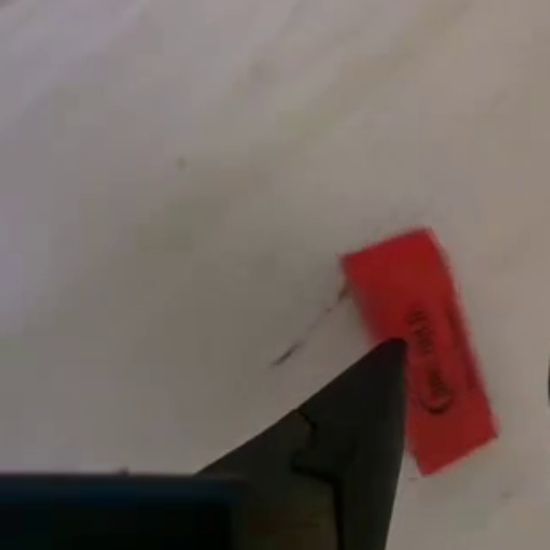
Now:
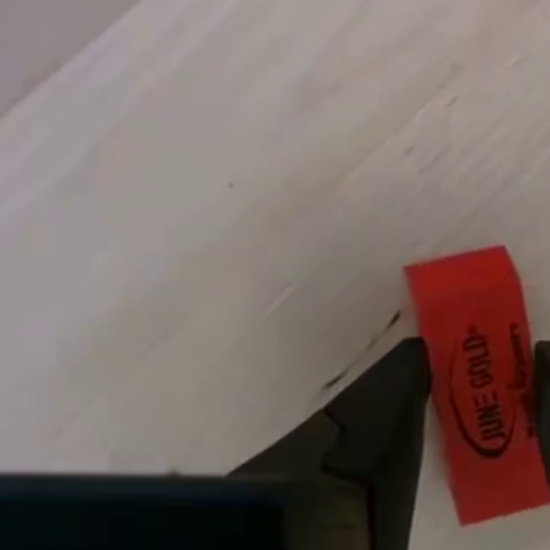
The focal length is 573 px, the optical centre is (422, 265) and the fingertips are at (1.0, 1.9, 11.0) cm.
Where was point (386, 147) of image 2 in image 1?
[332, 132]
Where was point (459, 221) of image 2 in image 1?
[390, 204]
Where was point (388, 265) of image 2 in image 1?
[329, 246]
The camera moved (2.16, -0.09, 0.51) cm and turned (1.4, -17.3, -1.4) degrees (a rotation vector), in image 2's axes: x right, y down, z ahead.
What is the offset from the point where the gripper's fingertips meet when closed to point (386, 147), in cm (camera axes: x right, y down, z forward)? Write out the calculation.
Match in image 1: (332, 132)
Lens distortion: small
Without the rotation = (332, 132) rotated by (-1.4, 17.3, 1.4) degrees = (509, 147)
Shift in x = 509 - 386 = 123 px
Pixels from centre = 509 - 422 = 87 px
Depth = (focal length * move right - pixels from centre * move ahead) / shift = (573 * 2.16 - 87 * 0.51) / 123 = (1237.68 - 44.37) / 123 = 1193.31 / 123 = 9.7 cm
Right of the camera = (x - centre x) * depth / focal length = (386 - 422) * 9.7 / 573 = -0.6 cm
Down from the camera = (y - centre y) * depth / focal length = (147 - 265) * 9.7 / 573 = -2.0 cm
From the fingertips = (right, down, depth) - fingertips = (-0.6, -2.0, 9.7) - (1.0, 1.9, 11.0) = (-1.6, -3.9, -1.3) cm
Between the fingers? no
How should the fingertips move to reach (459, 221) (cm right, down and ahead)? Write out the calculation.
Match in image 1: (390, 204)
Lens distortion: small
Without the rotation = (390, 204) rotated by (-1.4, 17.3, 1.4) degrees = (567, 218)
Shift in x = 567 - 459 = 108 px
Pixels from centre = 567 - 422 = 145 px
Depth = (focal length * move right - pixels from centre * move ahead) / shift = (573 * 2.16 - 145 * 0.51) / 108 = (1237.68 - 73.95) / 108 = 1163.73 / 108 = 10.8 cm
Right of the camera = (x - centre x) * depth / focal length = (459 - 422) * 10.8 / 573 = 0.7 cm
Down from the camera = (y - centre y) * depth / focal length = (221 - 265) * 10.8 / 573 = -0.8 cm
From the fingertips = (right, down, depth) - fingertips = (0.7, -0.8, 10.8) - (1.0, 1.9, 11.0) = (-0.3, -2.7, -0.2) cm
Between the fingers? no
